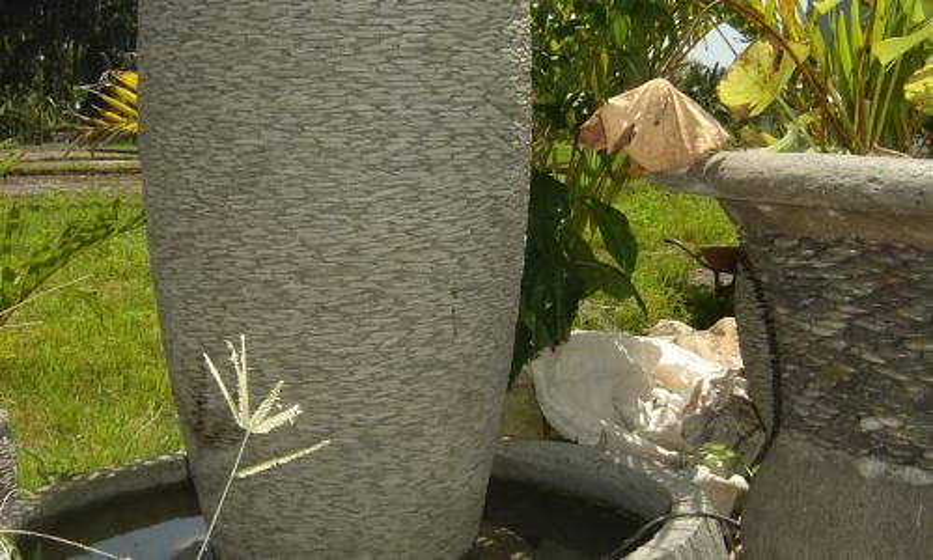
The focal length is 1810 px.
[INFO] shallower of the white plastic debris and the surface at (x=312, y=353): surface at (x=312, y=353)
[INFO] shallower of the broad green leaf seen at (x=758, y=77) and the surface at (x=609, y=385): broad green leaf seen at (x=758, y=77)
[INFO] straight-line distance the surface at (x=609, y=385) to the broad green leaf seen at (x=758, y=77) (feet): 3
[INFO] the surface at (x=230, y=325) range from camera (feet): 9
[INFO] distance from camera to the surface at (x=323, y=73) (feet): 9
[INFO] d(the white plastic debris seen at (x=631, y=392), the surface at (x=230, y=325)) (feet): 5
